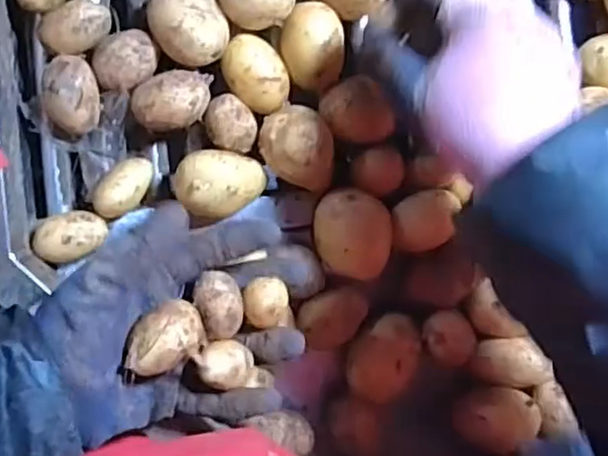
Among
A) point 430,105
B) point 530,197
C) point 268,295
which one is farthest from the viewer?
point 268,295

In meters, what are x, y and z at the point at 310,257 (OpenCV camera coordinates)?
(0.004, 0.019, 0.448)

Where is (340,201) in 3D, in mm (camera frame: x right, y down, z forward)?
(23, -18, 430)

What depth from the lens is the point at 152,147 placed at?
440 mm

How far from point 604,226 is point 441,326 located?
7.38 inches

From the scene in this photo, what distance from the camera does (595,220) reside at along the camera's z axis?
285 mm

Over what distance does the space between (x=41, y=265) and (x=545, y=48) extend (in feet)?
1.026

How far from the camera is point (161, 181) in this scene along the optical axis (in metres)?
0.445

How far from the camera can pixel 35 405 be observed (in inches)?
12.18

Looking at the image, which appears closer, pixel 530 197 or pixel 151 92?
pixel 530 197

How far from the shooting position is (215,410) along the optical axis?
37.7 centimetres

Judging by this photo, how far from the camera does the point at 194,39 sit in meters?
0.397

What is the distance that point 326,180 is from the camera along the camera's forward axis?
0.432 metres

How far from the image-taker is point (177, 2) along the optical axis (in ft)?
1.302

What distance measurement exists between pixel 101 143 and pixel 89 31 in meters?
0.074

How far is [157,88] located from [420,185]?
18.2 centimetres

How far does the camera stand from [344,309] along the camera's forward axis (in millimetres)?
446

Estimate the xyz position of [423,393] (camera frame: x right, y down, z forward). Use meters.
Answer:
(0.079, 0.110, 0.467)

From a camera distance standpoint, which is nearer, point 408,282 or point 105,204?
point 105,204

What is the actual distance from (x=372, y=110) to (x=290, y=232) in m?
0.099

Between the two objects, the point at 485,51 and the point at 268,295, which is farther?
the point at 268,295

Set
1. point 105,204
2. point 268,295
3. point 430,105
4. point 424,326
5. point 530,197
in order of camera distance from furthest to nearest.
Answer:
point 424,326, point 105,204, point 268,295, point 430,105, point 530,197

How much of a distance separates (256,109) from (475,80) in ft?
0.510
